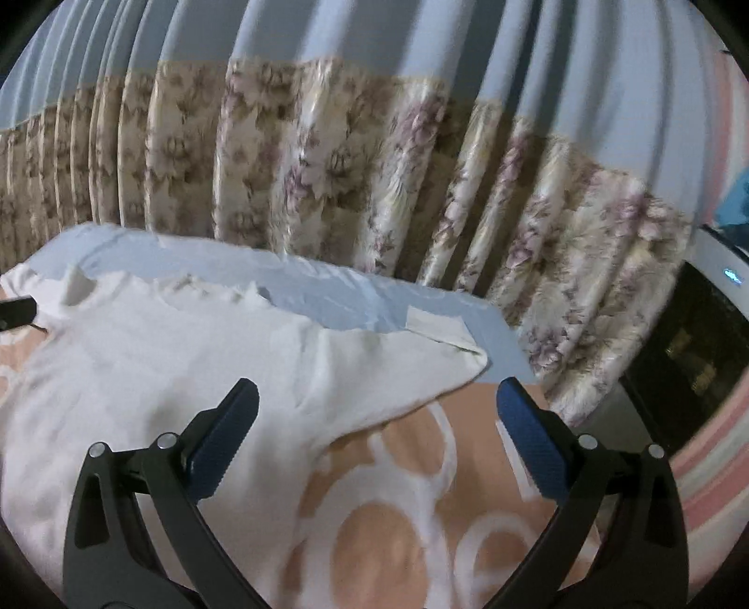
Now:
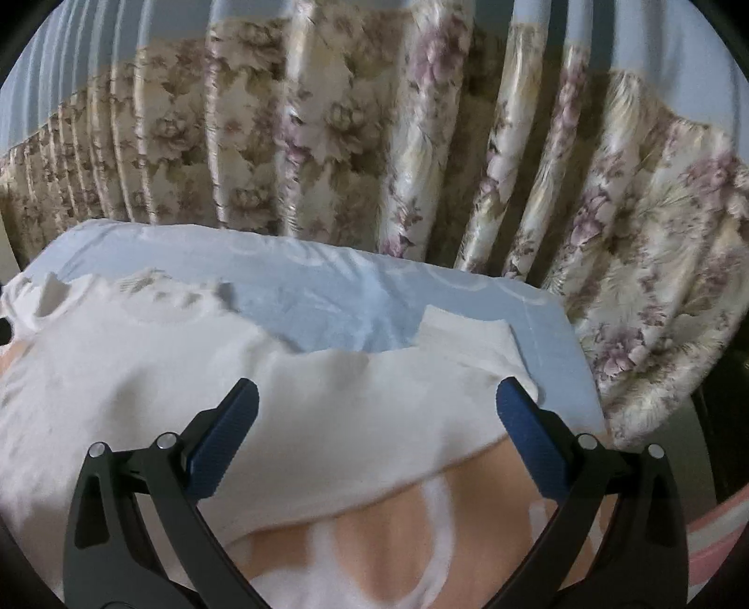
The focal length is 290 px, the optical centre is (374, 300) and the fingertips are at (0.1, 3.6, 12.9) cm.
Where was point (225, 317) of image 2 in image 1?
[273, 310]
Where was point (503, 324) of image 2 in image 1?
[460, 319]
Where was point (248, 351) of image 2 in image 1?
[300, 332]
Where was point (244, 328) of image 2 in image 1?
[293, 318]
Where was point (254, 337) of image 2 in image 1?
[304, 323]
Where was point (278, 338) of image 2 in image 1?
[319, 324]
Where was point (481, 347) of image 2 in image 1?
[448, 331]
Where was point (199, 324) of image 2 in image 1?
[250, 315]
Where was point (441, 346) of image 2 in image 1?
[423, 330]
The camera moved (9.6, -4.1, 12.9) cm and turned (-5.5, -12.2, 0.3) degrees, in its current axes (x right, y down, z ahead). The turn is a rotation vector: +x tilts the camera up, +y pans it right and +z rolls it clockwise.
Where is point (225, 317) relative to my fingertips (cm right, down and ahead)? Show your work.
In image 1: (273, 310)
Lens distortion: too large to triangulate
Depth ≈ 26.4 cm
Right of the camera ≈ -14.9 cm
Down from the camera ≈ 1.7 cm
Offset = (right, down, depth) - fingertips = (-14.9, 1.7, 26.4) - (0.1, 3.6, 12.9) = (-15.0, -1.9, 13.5) cm
Between the fingers? no
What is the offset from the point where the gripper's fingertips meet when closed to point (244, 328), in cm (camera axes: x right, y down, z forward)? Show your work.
In image 1: (293, 318)
Lens distortion: small
With the camera's turn undone = (293, 318) rotated by (5.5, 12.2, -0.3) degrees = (357, 290)
Disparity in x = 357 - 244 = 113 px
Pixels from centre = 357 - 374 = -17 px
Depth = (focal length × move right - pixels from centre × move ahead) / disparity = (290 × 9.6 - (-17) × 12.9) / 113 = (2784 - (-219.3)) / 113 = 3003.3 / 113 = 26.6 cm
Right of the camera ≈ -12.8 cm
Down from the camera ≈ 2.8 cm
Offset = (right, down, depth) - fingertips = (-12.8, 2.8, 26.6) - (0.1, 3.6, 12.9) = (-12.9, -0.8, 13.7) cm
Between the fingers? no
